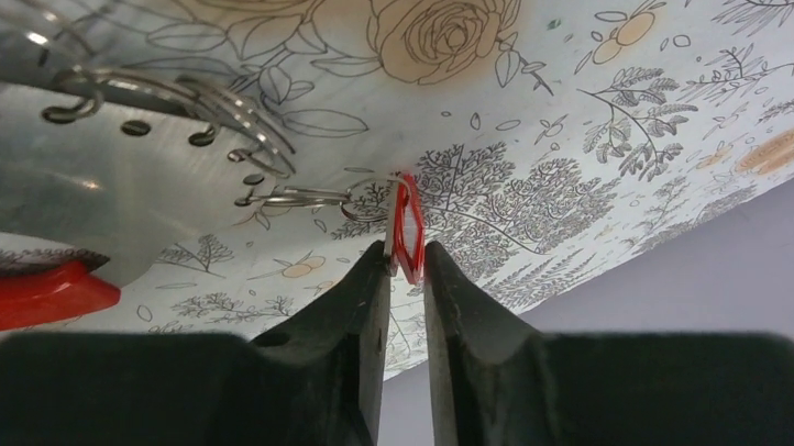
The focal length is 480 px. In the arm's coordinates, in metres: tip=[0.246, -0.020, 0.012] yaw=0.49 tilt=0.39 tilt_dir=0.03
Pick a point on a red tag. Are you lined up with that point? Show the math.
Red tag: pixel (408, 214)
Spot straight below the gripper: (405, 246)
Error right in the picture ≈ 0.003 m
Error up in the picture ≈ 0.008 m
Picture right, in the arm's axes = (cos(yaw), sin(yaw)) = (cos(0.49), sin(0.49)) = (0.882, 0.471)
Picture up, in the arm's axes = (-sin(yaw), cos(yaw)) = (-0.471, 0.882)
Move = error right × picture right + error up × picture up = 0.003 × (0.882, 0.471) + 0.008 × (-0.471, 0.882) = (-0.001, 0.008) m
Goal = tip + move = (0.246, -0.020) + (-0.001, 0.008) = (0.245, -0.012) m
Length of the move = √((-0.001)² + 0.008²) = 0.008 m
Lined up (within 0.02 m)? 0.008 < 0.02, so yes
